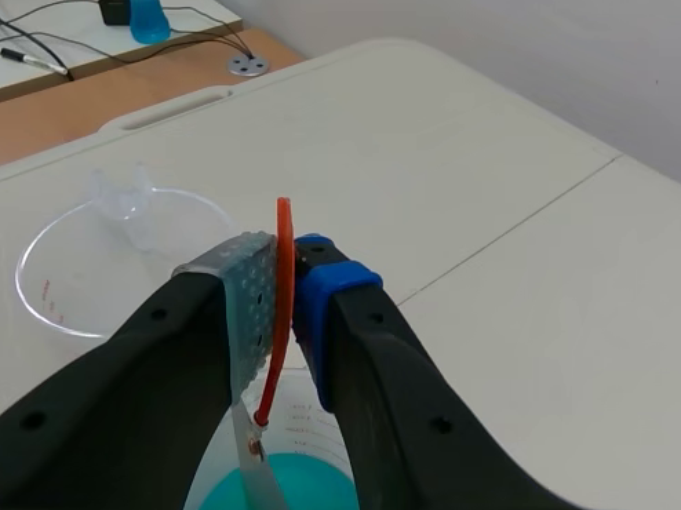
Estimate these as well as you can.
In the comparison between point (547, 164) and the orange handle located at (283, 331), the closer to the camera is the orange handle located at (283, 331).
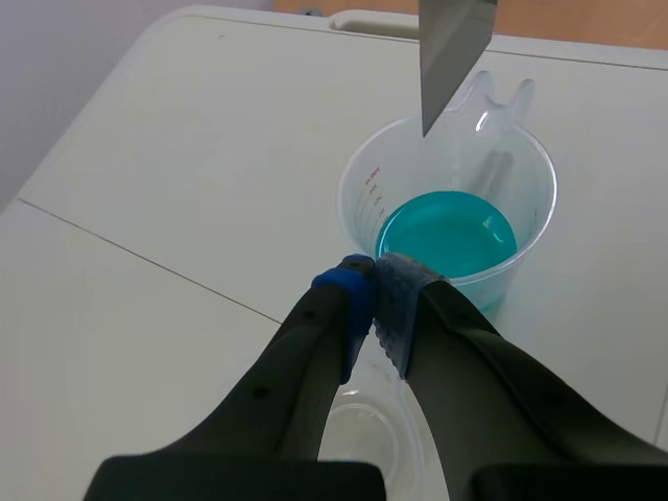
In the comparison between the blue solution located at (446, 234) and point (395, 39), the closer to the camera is the blue solution located at (446, 234).
